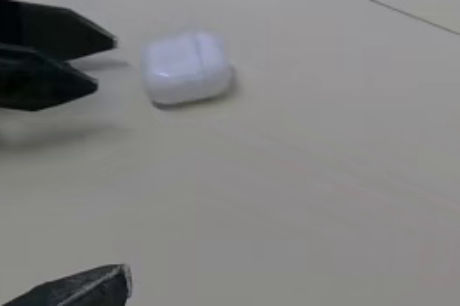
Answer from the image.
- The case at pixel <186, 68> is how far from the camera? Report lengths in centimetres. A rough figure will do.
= 34
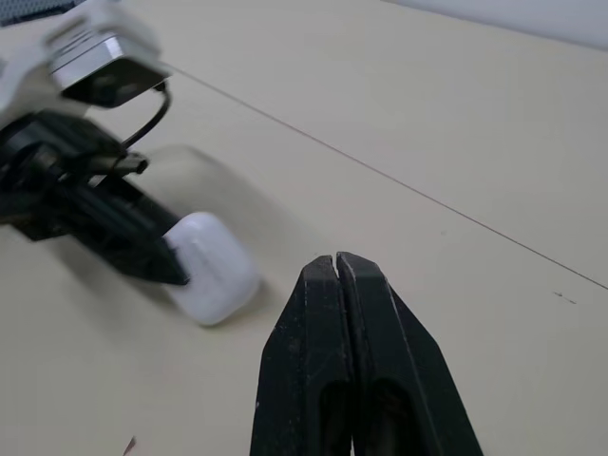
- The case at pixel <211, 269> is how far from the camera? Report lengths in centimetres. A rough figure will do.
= 19
